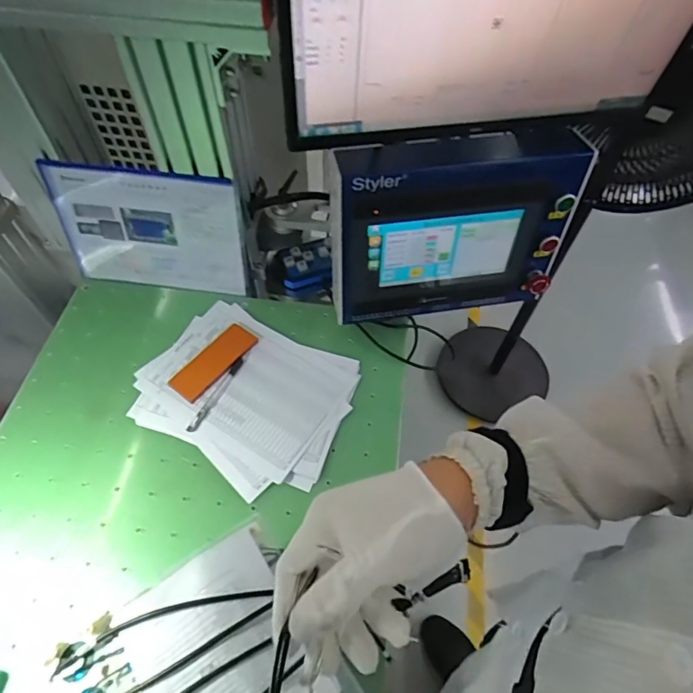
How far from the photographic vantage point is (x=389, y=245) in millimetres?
670

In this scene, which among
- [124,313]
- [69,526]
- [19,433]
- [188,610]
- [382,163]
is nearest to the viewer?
[188,610]

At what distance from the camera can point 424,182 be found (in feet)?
1.974

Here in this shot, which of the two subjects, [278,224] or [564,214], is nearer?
[564,214]

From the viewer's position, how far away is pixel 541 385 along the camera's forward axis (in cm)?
157.6

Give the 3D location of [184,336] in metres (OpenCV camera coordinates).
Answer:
(-0.275, -0.017, 0.817)

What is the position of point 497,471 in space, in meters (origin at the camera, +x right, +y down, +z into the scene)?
(0.099, 0.082, 0.314)

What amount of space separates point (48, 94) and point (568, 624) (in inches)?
33.84

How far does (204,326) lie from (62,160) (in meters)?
0.328

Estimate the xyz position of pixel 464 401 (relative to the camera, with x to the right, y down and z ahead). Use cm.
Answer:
(38.3, 17.9, 155.6)

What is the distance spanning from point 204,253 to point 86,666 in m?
0.598

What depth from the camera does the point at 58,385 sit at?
770 millimetres

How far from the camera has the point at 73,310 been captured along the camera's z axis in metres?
0.837

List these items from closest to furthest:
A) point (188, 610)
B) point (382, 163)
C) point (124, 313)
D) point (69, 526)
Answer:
point (188, 610) < point (382, 163) < point (69, 526) < point (124, 313)

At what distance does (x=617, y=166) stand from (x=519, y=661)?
29.95 inches

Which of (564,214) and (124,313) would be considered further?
(124,313)

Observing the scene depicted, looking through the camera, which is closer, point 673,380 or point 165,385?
point 673,380

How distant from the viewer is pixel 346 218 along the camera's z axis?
626 millimetres

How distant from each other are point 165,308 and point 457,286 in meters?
0.502

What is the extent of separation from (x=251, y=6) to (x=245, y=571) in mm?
575

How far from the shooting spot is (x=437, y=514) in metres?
0.284

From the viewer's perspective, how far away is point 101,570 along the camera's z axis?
2.062 ft

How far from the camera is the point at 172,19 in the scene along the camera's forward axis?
0.525m
